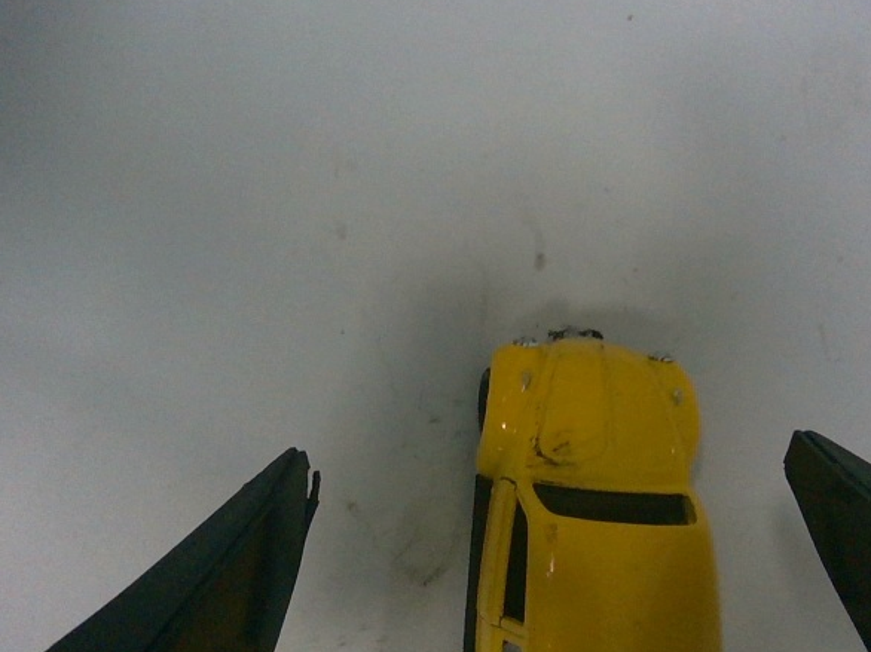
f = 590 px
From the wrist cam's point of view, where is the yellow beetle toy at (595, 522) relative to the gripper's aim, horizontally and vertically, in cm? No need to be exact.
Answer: 1 cm to the right, then 0 cm down
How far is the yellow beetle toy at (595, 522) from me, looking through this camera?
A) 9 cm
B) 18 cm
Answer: A
